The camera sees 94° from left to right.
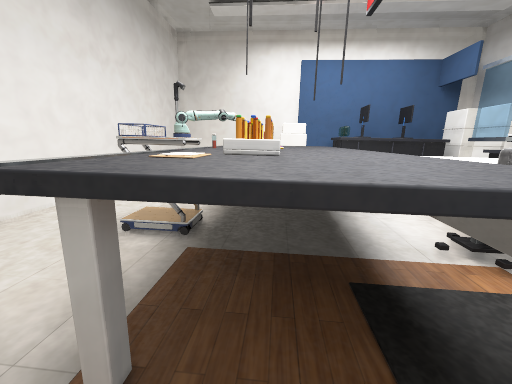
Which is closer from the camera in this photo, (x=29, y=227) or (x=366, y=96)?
(x=29, y=227)

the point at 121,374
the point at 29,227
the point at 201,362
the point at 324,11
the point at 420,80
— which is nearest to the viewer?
the point at 121,374

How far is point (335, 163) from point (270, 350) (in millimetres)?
902

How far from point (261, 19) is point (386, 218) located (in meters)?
5.789

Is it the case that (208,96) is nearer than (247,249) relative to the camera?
No

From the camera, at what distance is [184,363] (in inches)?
40.67

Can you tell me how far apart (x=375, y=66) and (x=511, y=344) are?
23.227ft

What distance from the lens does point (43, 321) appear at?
4.118 ft

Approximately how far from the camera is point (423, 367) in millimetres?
1024

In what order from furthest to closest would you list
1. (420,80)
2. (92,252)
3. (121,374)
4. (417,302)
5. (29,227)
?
1. (420,80)
2. (29,227)
3. (417,302)
4. (121,374)
5. (92,252)

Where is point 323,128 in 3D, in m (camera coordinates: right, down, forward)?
(1.970, -1.854, 6.971)

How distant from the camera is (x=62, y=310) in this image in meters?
1.338

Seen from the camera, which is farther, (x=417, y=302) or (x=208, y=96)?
(x=208, y=96)

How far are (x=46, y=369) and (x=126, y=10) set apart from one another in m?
5.881

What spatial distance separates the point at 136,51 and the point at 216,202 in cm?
590.4

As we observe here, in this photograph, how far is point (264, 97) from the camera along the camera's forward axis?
23.048 ft

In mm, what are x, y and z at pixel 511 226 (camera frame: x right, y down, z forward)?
(1129, 153, 1056)

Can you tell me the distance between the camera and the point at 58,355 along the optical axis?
1.063 meters

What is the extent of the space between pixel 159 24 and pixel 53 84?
12.528 ft

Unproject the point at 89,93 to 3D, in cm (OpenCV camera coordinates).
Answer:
(-268.7, -159.0, 385.4)

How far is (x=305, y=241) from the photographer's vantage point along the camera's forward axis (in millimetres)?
2349

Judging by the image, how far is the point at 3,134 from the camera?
8.788ft

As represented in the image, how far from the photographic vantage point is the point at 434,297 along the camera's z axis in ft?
4.914
